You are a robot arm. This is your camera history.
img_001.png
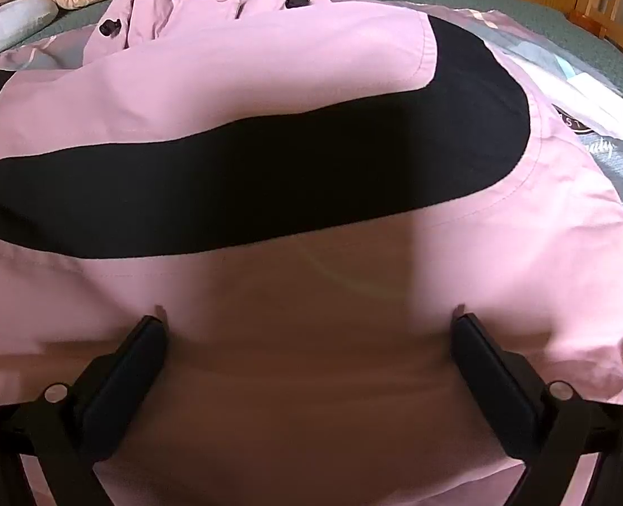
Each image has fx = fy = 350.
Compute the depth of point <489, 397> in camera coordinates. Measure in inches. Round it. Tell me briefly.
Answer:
Looks like 3 inches.
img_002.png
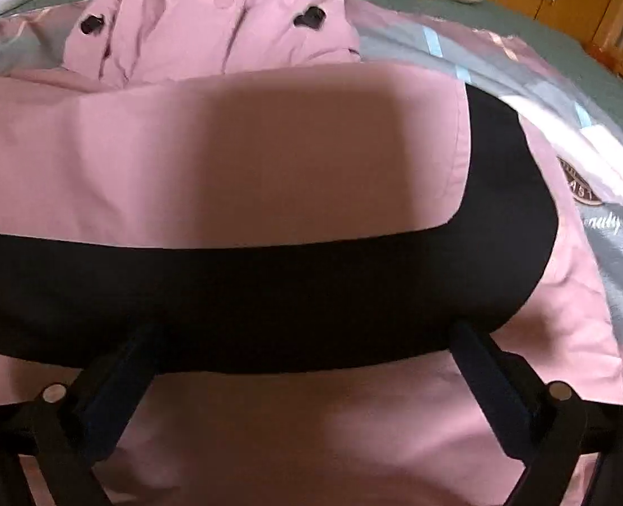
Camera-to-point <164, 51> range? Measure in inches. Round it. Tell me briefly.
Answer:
7 inches.
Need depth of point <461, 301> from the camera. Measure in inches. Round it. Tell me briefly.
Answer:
4 inches or so.
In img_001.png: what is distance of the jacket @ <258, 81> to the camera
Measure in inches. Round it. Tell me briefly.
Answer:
Maybe 5 inches.
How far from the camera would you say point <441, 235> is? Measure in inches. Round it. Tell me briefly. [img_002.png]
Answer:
Depth: 4 inches.
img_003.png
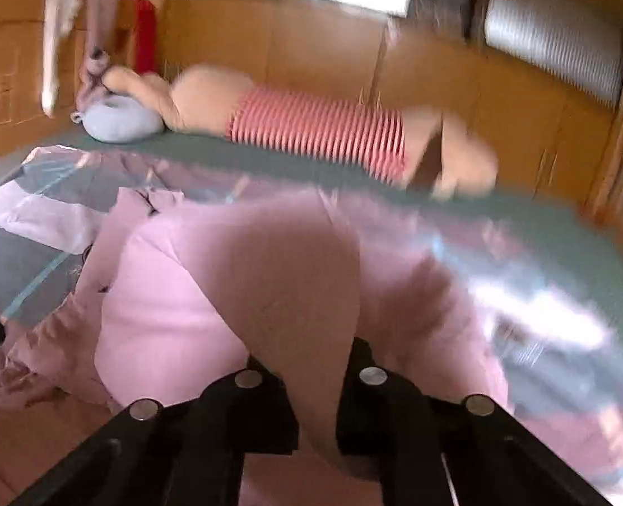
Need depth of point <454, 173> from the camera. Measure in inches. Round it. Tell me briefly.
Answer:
36 inches.
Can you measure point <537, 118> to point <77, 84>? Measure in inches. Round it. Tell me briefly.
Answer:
Close to 64 inches.
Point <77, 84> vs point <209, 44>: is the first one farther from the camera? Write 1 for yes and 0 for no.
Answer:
0
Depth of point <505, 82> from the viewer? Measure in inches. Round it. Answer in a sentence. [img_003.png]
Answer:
I'd say 40 inches.
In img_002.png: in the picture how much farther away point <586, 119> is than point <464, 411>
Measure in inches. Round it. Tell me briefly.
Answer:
9 inches farther.
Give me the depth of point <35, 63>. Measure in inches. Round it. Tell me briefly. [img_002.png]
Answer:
10 inches or so.
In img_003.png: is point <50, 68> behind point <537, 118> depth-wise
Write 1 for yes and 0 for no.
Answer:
0
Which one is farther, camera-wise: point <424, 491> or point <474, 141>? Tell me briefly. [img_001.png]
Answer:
Point <474, 141>, by depth.
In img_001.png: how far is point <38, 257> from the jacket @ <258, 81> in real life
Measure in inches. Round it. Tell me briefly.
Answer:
Close to 4 inches.
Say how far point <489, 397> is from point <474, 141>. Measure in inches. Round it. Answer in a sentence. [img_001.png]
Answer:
They're about 4 inches apart.
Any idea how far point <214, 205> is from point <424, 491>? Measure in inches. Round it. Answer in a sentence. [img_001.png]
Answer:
It's about 4 inches.
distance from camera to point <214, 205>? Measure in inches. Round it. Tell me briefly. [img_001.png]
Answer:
4 inches or so.
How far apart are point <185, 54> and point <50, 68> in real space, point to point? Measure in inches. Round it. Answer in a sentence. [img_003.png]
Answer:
The distance is about 24 inches.
